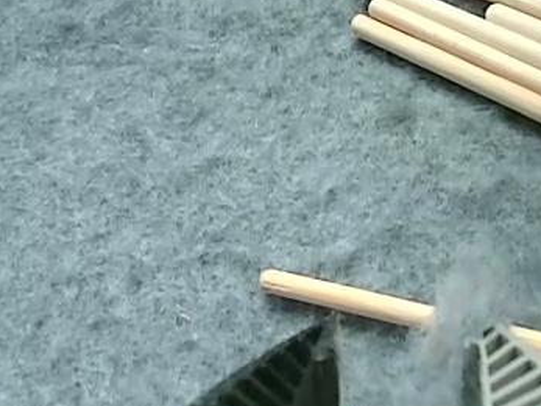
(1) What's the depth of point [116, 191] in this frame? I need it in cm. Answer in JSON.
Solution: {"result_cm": 19.5}
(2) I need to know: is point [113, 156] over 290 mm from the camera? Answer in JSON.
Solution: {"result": false}
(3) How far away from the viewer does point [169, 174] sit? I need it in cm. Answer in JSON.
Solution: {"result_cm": 19.1}
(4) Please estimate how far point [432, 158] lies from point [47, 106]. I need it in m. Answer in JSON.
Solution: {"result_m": 0.112}
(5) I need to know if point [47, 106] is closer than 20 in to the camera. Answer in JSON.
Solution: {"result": true}
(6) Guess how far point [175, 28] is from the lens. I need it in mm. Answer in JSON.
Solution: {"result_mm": 207}
